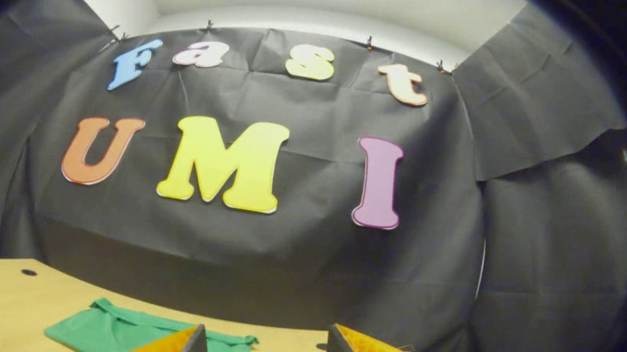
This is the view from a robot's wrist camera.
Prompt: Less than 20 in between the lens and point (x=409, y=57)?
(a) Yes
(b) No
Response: b

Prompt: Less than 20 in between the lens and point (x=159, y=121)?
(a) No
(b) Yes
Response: a

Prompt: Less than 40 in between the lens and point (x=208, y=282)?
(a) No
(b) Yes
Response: b

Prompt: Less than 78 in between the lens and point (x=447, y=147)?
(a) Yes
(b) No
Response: a

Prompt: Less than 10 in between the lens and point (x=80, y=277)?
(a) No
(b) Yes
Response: a

